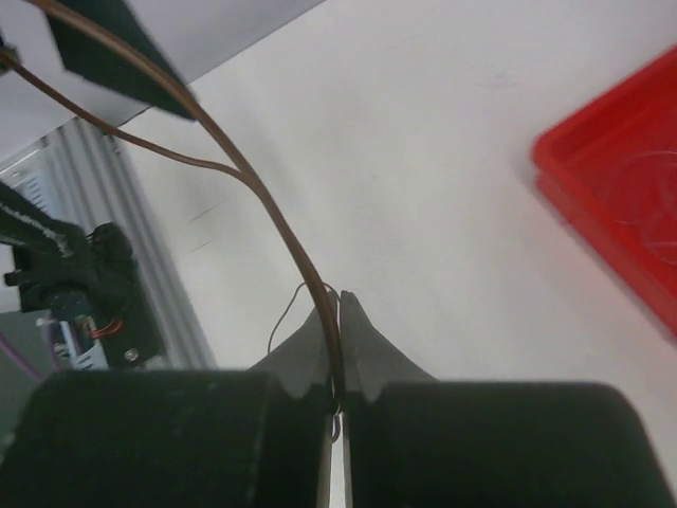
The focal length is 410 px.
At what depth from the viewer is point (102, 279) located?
0.452m

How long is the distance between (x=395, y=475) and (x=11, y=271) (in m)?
0.462

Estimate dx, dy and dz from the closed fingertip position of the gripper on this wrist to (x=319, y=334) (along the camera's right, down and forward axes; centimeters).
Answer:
(-0.4, 0.1, -4.6)

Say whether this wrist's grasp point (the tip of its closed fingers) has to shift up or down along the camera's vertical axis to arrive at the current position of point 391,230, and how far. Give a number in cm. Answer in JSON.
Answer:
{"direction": "up", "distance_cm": 5.1}

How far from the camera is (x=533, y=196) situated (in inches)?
18.15

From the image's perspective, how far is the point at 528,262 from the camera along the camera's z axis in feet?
1.446

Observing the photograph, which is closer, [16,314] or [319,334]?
[319,334]

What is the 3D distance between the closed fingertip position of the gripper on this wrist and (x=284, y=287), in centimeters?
34.1

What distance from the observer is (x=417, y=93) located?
529 mm

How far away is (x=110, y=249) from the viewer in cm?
52.0

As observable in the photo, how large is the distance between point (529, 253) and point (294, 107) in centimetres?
35.1

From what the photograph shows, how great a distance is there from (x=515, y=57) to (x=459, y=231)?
24.8 cm

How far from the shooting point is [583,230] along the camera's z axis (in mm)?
422

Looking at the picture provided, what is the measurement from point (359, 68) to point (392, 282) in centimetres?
30.2

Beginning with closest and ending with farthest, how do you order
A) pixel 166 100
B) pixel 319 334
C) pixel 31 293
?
pixel 319 334, pixel 166 100, pixel 31 293

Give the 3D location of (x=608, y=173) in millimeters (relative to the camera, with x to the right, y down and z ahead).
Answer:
(295, -95, 448)

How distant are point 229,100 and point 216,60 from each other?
11.7 cm

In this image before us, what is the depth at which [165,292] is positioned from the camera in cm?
51.1

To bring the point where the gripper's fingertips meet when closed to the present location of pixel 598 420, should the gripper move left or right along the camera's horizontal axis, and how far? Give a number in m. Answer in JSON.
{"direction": "right", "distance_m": 0.021}

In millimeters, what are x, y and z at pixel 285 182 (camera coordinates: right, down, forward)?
(-69, -97, 525)

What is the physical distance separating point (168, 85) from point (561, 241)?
0.408 metres

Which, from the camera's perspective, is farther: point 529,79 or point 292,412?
point 529,79

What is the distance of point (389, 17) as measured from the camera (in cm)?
57.7

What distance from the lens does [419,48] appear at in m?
0.551

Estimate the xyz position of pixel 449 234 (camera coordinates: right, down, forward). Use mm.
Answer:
(123, -28, 466)

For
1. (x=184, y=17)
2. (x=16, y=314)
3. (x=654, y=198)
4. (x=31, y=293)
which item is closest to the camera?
(x=31, y=293)

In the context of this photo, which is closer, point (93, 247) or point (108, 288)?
point (108, 288)
